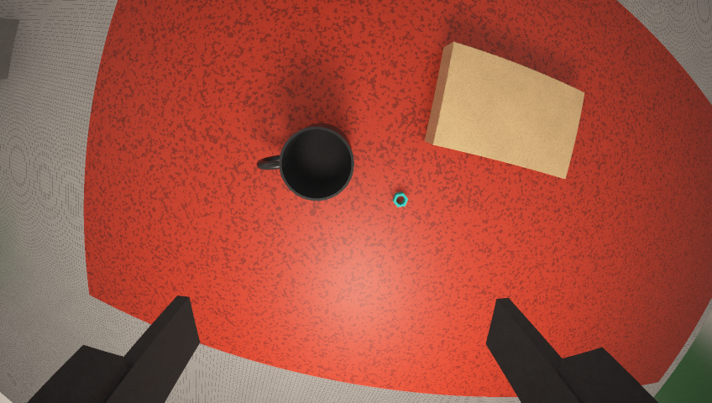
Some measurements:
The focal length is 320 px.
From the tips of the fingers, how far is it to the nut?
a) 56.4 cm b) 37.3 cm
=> b) 37.3 cm
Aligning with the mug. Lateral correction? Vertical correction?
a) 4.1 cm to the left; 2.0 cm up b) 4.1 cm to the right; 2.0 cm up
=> a) 4.1 cm to the left; 2.0 cm up
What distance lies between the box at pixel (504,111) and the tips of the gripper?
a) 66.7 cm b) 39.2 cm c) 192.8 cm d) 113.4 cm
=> b) 39.2 cm
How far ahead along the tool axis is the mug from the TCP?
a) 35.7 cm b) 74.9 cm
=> a) 35.7 cm
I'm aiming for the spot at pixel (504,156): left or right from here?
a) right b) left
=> a) right
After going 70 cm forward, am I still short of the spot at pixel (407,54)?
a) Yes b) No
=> b) No
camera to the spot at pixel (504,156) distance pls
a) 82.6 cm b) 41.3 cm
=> b) 41.3 cm
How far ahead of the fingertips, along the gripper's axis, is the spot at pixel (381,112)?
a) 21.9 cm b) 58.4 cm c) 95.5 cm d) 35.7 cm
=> d) 35.7 cm
